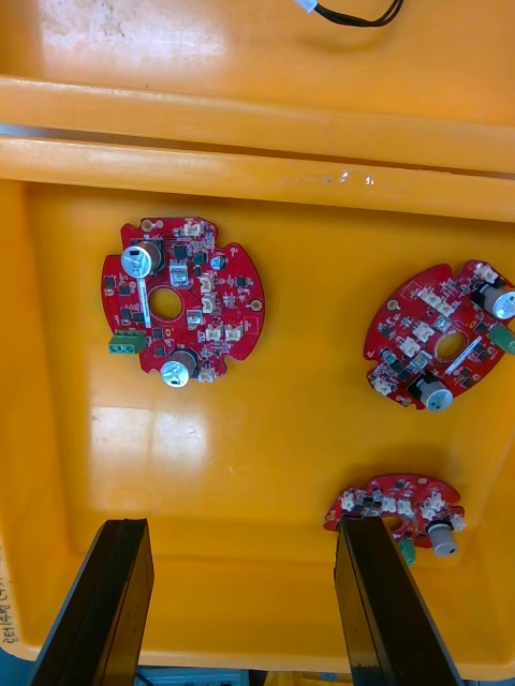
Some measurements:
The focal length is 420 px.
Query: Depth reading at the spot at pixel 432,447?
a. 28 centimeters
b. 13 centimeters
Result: a
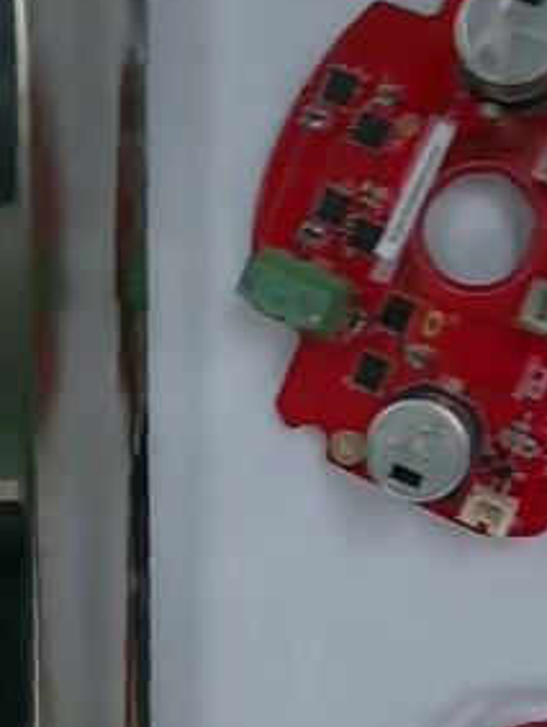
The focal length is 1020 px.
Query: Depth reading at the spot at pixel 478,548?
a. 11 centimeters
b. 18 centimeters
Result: b
